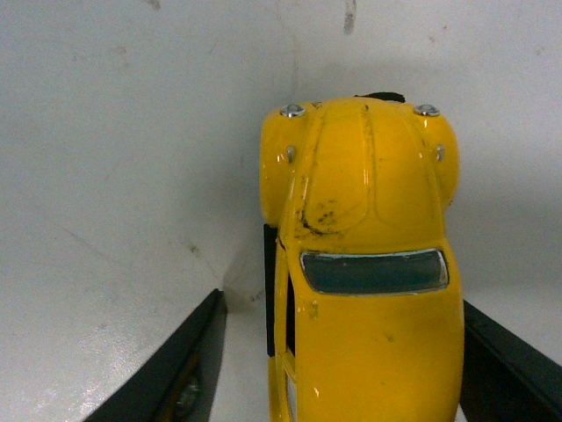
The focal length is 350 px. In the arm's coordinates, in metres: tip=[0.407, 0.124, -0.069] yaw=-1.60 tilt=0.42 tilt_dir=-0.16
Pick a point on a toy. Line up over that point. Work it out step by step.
Toy: pixel (360, 173)
Where the gripper would land: (308, 293)
Offset right in the picture ≈ 0.007 m
Offset up in the picture ≈ 0.034 m
Picture right, in the arm's axes = (cos(yaw), sin(yaw)) = (cos(-1.60), sin(-1.60)) = (-0.029, -1.000)
Picture up, in the arm's axes = (-sin(yaw), cos(yaw)) = (1.000, -0.029)
Move = offset right × picture right + offset up × picture up = 0.007 × (-0.029, -1.000) + 0.034 × (1.000, -0.029) = (0.034, -0.008) m
Goal = tip + move = (0.407, 0.124) + (0.034, -0.008) = (0.441, 0.116) m
Length of the move = √(0.034² + (-0.008)²) = 0.035 m
Lined up already (within 0.02 m)? 0.035 ≥ 0.02, so no
